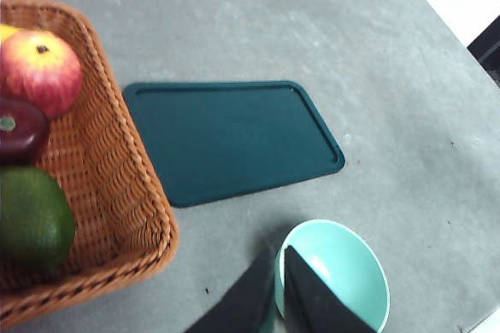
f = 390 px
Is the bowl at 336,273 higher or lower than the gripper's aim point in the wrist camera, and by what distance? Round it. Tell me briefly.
Just 18 centimetres down.

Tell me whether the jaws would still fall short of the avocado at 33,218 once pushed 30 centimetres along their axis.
no

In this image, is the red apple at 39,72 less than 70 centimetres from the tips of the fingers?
yes

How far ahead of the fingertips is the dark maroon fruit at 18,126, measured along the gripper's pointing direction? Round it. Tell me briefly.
Around 18 centimetres to go.

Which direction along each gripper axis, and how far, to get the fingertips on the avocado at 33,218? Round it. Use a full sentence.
The gripper should go 17 centimetres left, 6 centimetres down and 14 centimetres forward.

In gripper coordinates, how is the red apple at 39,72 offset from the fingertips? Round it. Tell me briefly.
You'd move 20 centimetres left, 3 centimetres up and 22 centimetres forward.

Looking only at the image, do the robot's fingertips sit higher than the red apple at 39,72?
No.

